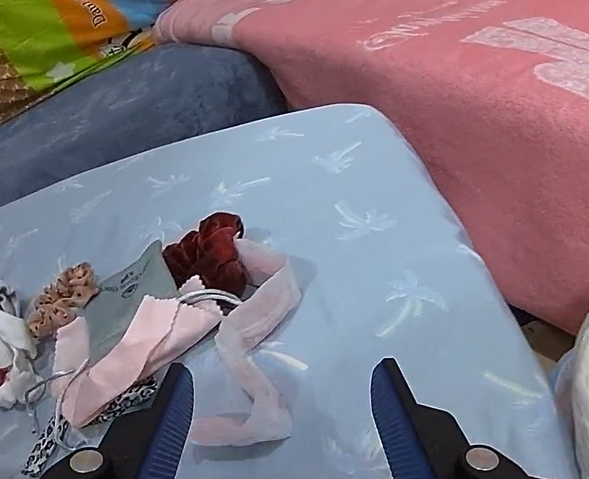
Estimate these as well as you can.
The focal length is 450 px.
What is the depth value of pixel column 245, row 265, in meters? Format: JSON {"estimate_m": 0.27}
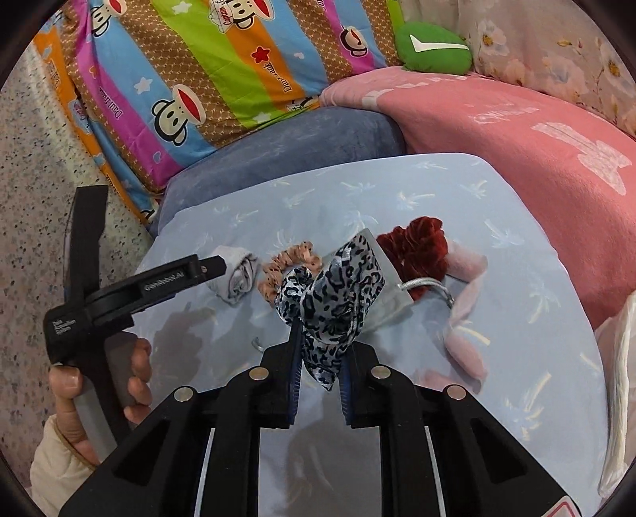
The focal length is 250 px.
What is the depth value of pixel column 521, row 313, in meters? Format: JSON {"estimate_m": 0.15}
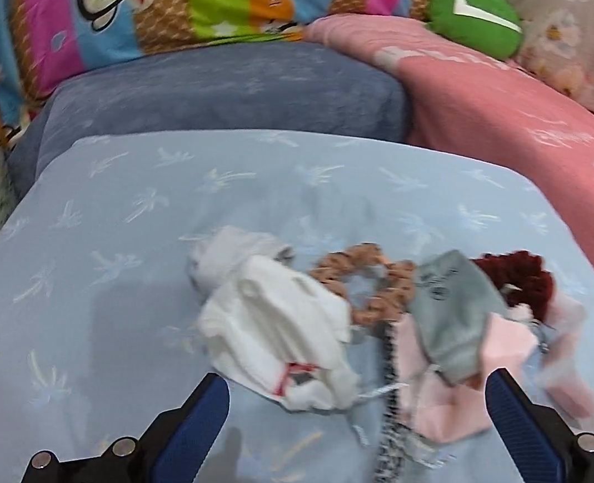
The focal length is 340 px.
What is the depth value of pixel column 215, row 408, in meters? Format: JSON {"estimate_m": 0.10}
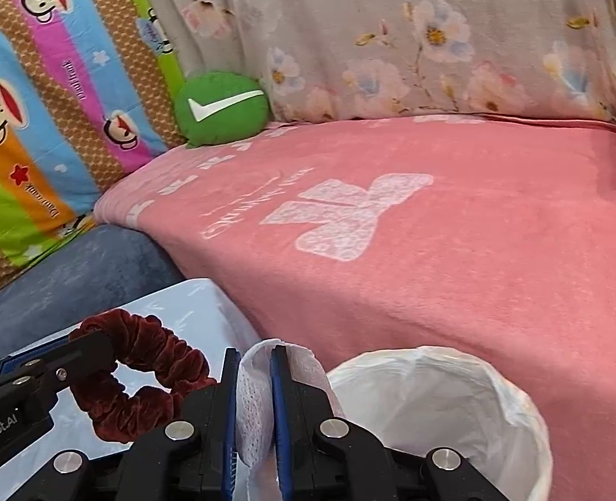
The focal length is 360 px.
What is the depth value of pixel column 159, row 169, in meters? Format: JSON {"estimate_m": 1.14}
